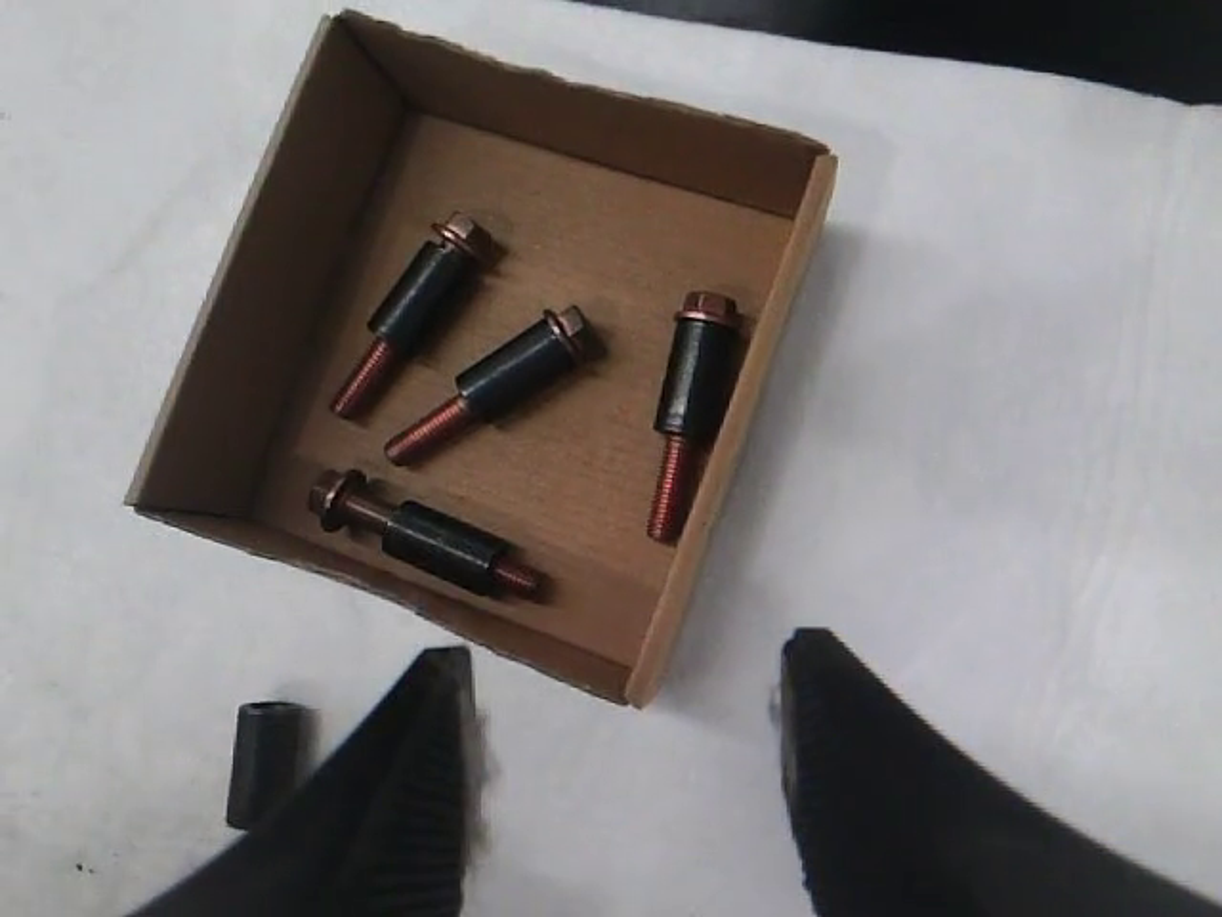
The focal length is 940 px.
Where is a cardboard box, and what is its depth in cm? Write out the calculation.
Pixel: (251, 325)
Opposite edges: (389, 599), (590, 86)
Size in the image = √((590 − 389)² + (599 − 86)²) = 551 px
True size ≈ 15.2 cm
Depth = focal length × true size / size in the image = 940 × 15.2 / 551 = 25.9 cm
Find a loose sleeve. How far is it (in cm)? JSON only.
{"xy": [270, 763], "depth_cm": 27.9}
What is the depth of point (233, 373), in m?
0.273
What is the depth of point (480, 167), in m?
0.305
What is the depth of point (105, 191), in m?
0.324
